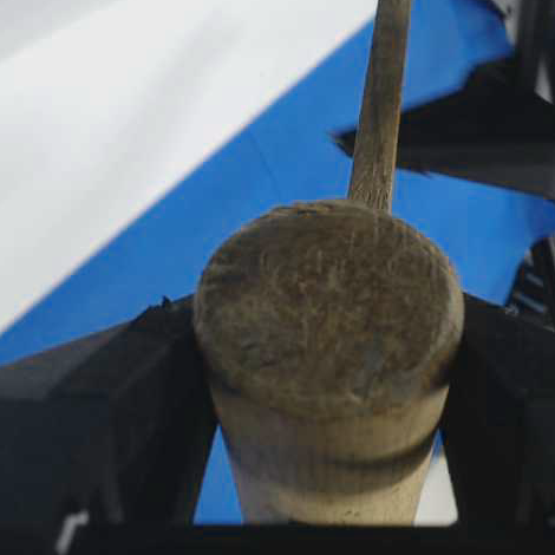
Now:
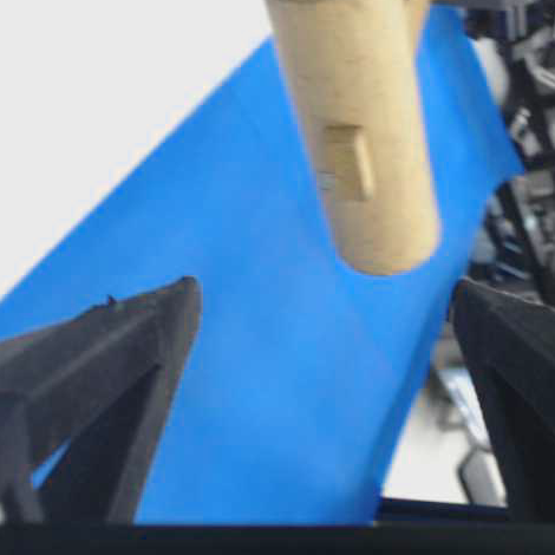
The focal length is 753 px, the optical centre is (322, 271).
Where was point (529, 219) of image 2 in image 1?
out of view
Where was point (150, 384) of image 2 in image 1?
on the gripper
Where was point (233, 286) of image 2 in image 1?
hidden
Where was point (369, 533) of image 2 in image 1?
on the gripper
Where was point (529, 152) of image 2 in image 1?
out of view
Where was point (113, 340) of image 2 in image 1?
on the gripper
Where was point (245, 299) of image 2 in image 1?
hidden
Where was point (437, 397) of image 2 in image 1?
hidden
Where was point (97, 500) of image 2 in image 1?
on the gripper
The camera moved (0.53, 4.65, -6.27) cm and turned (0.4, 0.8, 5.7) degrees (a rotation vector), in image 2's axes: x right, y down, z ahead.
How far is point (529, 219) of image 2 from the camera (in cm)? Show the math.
Match in image 1: out of view, so can't triangulate
Estimated depth ≈ 84.0 cm
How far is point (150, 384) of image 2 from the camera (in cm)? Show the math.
Match in image 1: it moves with the camera, so can't triangulate
Estimated depth ≈ 14.2 cm
